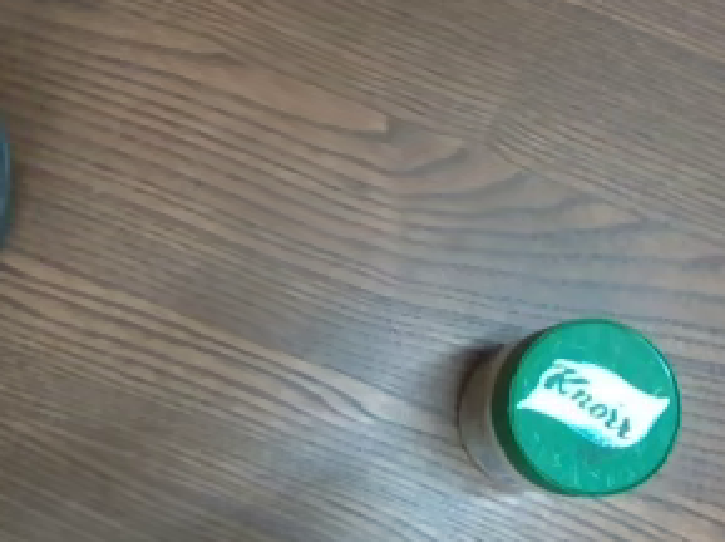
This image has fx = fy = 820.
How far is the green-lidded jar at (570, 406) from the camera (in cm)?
29.9
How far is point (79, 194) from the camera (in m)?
0.368
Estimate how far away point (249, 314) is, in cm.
37.1
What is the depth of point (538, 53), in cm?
39.4
